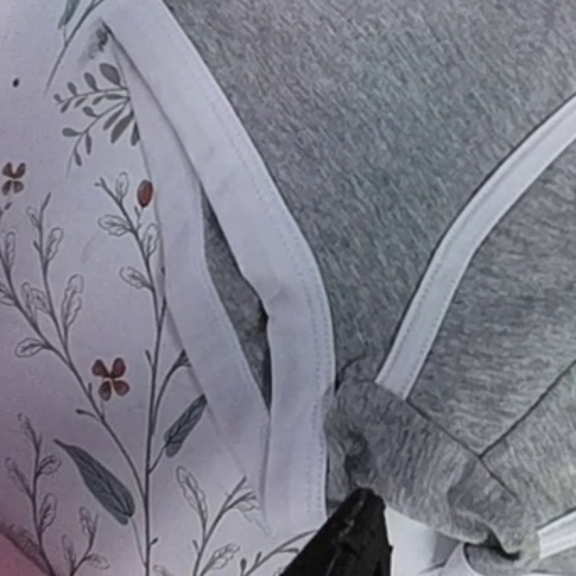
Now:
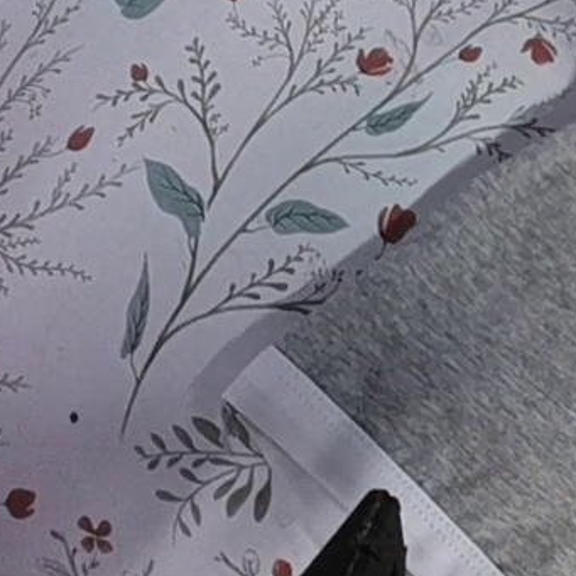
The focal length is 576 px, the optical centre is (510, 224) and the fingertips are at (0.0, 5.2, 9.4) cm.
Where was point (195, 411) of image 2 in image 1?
[102, 58]
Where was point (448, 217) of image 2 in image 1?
out of view
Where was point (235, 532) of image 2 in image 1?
[114, 157]
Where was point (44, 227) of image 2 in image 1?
out of view
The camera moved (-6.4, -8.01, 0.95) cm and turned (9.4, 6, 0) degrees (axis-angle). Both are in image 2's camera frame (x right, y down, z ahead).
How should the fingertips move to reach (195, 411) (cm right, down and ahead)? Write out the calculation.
In image 1: (102, 58)
Lens distortion: too large to triangulate
Depth by eye ≈ 13.3 cm
Right of the camera ≈ -8.4 cm
Down from the camera ≈ 5.0 cm
Offset = (right, down, depth) - fingertips = (-8.4, 5.0, 13.3) - (0.0, 5.2, 9.4) = (-8.4, -0.2, 3.9) cm
If I closed now, would that point be between the fingertips? no
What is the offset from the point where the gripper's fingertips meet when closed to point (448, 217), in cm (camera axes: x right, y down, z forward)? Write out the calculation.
In image 1: out of view, so can't triangulate
Depth by eye ≈ 16.2 cm
Right of the camera = (x - centre x) × depth / focal length = (448 - 510) × 16.2 / 576 = -1.7 cm
Down from the camera = (y - centre y) × depth / focal length = (217 - 224) × 16.2 / 576 = -0.2 cm
Offset = (right, down, depth) - fingertips = (-1.7, -0.2, 16.2) - (0.0, 5.2, 9.4) = (-1.7, -5.4, 6.8) cm
If I closed now, would that point be between the fingertips? no
